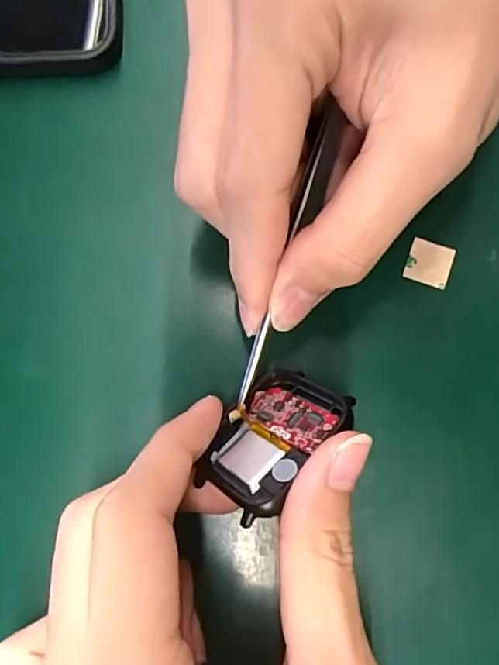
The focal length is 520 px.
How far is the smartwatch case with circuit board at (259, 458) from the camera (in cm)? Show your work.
Opposite edges: (353, 397), (242, 526)
Real size: about 5.2 cm
Apparent size = sqrt((353 - 242)^2 + (526 - 397)^2) = 170 px
Distance = focal length * real size / apparent size = 520 * 5.2 / 170 = 15.9 cm
